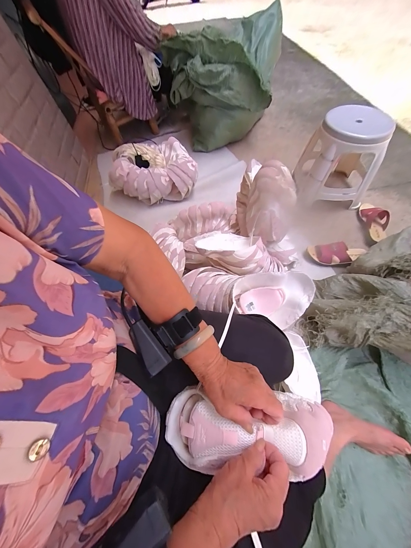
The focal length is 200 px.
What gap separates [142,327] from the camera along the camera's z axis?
26.8 centimetres

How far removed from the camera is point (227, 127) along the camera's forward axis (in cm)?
111.0

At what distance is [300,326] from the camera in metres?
0.694

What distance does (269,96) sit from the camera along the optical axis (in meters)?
1.038

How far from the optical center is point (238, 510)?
20.4 cm

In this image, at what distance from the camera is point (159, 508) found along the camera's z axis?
18.0 cm

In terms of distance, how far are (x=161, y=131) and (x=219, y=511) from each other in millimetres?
1655

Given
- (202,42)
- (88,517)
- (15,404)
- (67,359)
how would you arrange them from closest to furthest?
(15,404)
(67,359)
(88,517)
(202,42)

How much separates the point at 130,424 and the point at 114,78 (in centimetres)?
143.9

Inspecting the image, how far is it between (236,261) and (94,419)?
47.6 centimetres

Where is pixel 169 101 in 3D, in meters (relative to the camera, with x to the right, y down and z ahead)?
(-0.257, -1.214, 1.427)

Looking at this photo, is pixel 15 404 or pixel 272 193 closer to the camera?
pixel 15 404

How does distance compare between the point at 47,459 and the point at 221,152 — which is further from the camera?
the point at 221,152

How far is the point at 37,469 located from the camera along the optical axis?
0.458ft

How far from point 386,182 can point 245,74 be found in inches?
33.69

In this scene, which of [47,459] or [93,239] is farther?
[93,239]

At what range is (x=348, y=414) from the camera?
1.774 ft

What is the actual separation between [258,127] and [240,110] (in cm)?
29.4

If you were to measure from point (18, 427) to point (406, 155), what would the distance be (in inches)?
67.05

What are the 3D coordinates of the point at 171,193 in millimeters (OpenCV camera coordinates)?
(-178, -420, 1057)

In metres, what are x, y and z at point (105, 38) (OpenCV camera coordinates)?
(-0.449, -1.053, 0.906)

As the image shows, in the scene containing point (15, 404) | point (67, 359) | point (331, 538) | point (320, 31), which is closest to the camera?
point (15, 404)

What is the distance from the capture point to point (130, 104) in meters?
1.107
